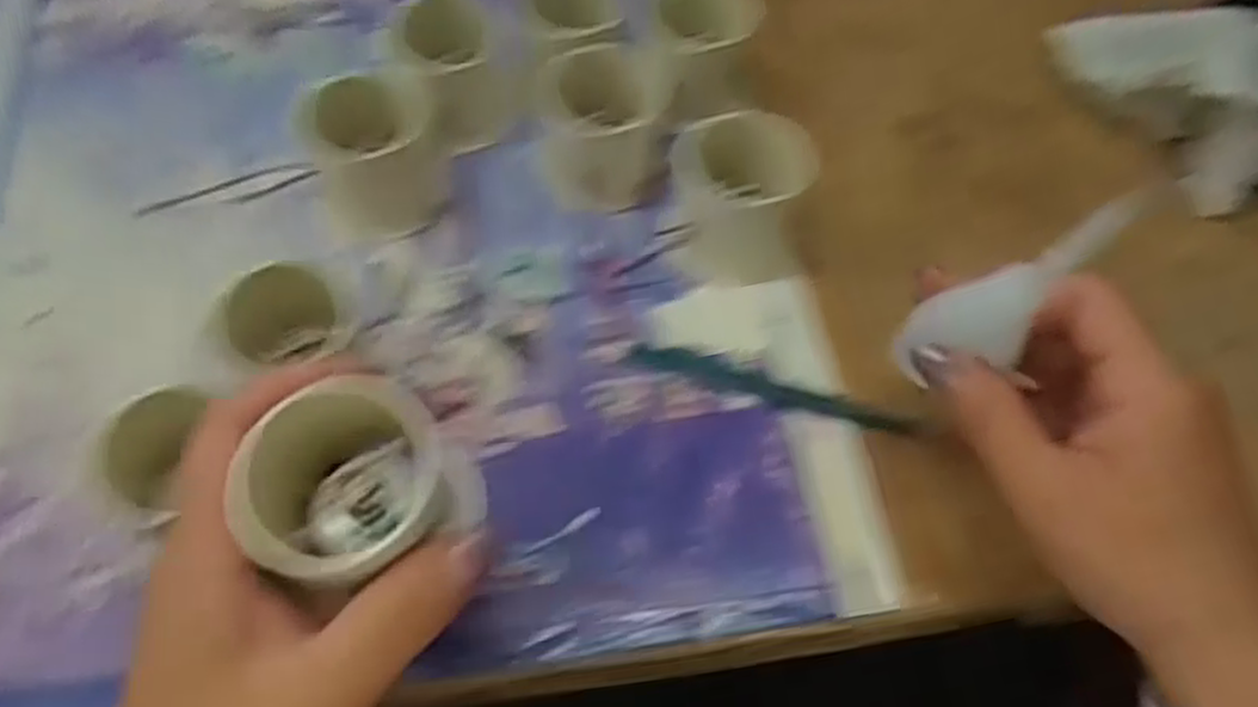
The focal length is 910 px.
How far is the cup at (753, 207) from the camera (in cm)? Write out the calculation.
Opposite edges: (747, 109), (745, 285)
Real span ~ 7.4 cm
Span in the image = sqrt((747 - 745)**2 + (285 - 109)**2) = 176 px
Depth = focal length * real span / span in the image = 910 * 7.4 / 176 = 38.3 cm
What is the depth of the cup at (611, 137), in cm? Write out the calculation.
Opposite edges: (603, 43), (603, 212)
Real span ~ 7.4 cm
Span in the image = 212 - 43 = 169 px
Depth = focal length * real span / span in the image = 910 * 7.4 / 169 = 39.8 cm
